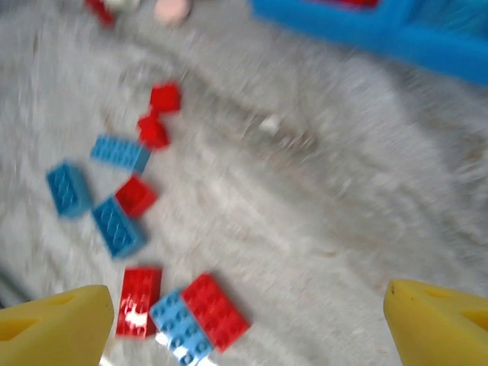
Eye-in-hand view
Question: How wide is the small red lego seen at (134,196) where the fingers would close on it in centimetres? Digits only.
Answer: 3.7

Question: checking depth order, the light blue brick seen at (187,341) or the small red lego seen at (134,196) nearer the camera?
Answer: light blue brick

